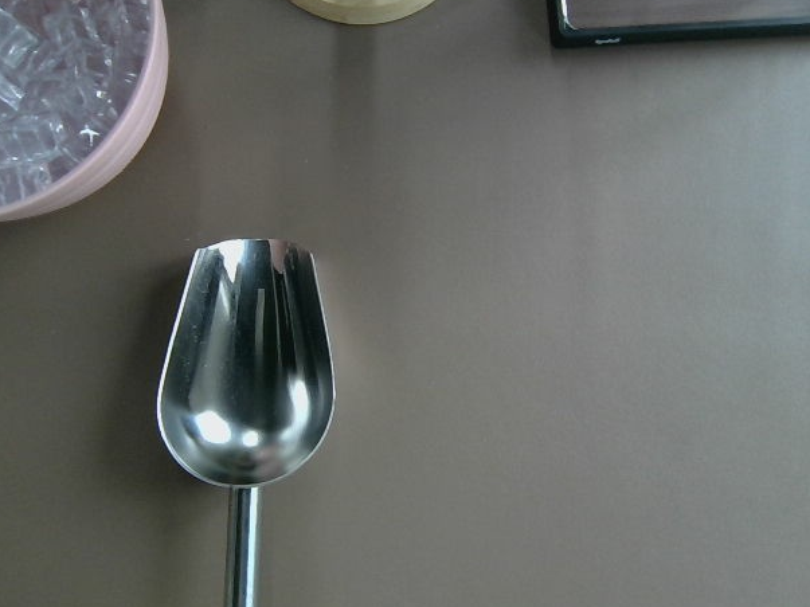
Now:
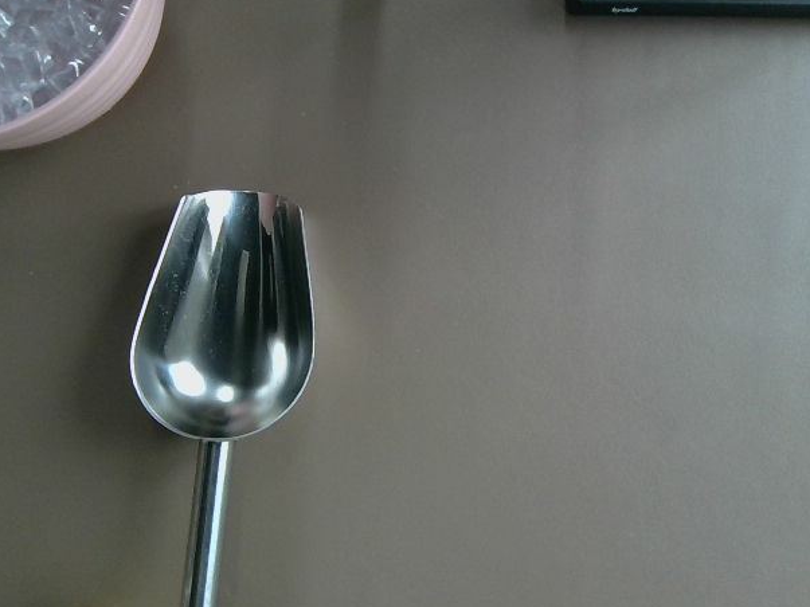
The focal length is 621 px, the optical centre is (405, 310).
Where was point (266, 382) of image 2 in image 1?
[289, 424]
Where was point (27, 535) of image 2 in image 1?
[62, 592]
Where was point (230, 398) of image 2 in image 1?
[255, 442]
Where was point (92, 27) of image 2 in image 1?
[99, 94]
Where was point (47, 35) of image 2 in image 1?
[58, 106]
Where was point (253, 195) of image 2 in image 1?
[264, 242]
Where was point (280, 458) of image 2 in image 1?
[306, 498]
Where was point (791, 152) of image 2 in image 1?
[779, 165]
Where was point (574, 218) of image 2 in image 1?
[575, 243]
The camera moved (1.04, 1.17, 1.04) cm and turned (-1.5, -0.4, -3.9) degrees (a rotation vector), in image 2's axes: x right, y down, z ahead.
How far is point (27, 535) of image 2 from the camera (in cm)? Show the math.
Same point in image 1: (62, 592)
Lens distortion: small
Corrected for the turn = (62, 592) rotated by (1.5, 0.4, 3.9) degrees = (54, 548)
Shift in x = 54 - 27 = 27 px
Pixels from centre = 54 - 405 = -351 px
Depth = (focal length × move right - pixels from centre × move ahead) / shift = (621 × 1.04 - (-351) × 1.04) / 27 = (645.84 - (-365.04)) / 27 = 1010.88 / 27 = 37.4 cm
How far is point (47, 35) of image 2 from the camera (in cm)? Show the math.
Same point in image 1: (58, 106)
Lens distortion: small
Corrected for the turn = (58, 106) rotated by (1.5, 0.4, 3.9) degrees = (76, 65)
Shift in y = 65 - 35 = 30 px
Pixels from centre = 65 - 310 = -245 px
Depth = (focal length × move down - pixels from centre × move ahead) / shift = (621 × 1.17 - (-245) × 1.04) / 30 = (726.57 - (-254.8)) / 30 = 981.37 / 30 = 32.7 cm
